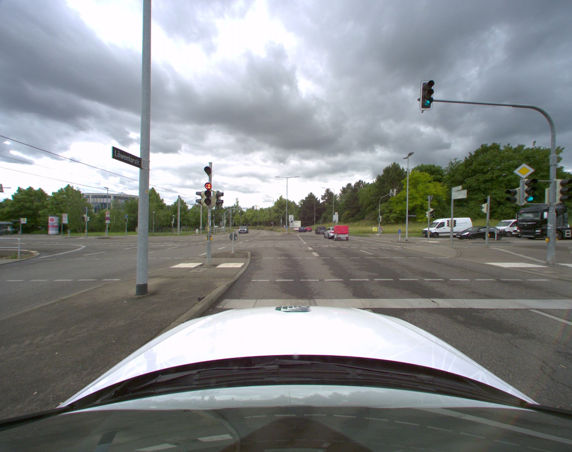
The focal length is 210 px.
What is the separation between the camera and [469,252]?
11.5 m

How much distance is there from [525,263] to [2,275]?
18350 millimetres

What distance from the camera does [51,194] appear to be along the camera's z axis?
53078 mm

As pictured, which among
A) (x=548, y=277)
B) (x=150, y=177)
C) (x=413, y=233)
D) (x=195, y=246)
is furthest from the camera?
(x=413, y=233)

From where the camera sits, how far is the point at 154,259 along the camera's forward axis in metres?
10.0

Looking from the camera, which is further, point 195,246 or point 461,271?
point 195,246

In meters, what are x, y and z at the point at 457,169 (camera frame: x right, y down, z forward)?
(41.76, -13.65, 53.26)

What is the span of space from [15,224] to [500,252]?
86743 mm

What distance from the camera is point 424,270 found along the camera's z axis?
712cm

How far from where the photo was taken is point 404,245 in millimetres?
15797

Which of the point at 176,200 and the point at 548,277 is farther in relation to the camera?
the point at 176,200

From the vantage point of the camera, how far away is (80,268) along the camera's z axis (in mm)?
8015

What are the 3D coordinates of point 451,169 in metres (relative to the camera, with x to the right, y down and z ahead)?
(39.50, -13.39, 52.32)

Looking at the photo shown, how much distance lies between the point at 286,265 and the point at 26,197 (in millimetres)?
78187

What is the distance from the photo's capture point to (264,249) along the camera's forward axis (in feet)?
44.7

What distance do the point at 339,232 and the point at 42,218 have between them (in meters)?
72.6

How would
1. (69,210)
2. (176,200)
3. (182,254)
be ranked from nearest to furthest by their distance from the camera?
1. (182,254)
2. (69,210)
3. (176,200)

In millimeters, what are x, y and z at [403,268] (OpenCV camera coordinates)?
(3955, 1501, 7437)

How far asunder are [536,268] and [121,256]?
1783 cm

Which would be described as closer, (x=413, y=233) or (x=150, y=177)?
(x=150, y=177)

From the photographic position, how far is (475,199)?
43.8 m

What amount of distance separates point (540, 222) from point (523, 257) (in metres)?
18.8

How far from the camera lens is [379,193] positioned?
53699 mm
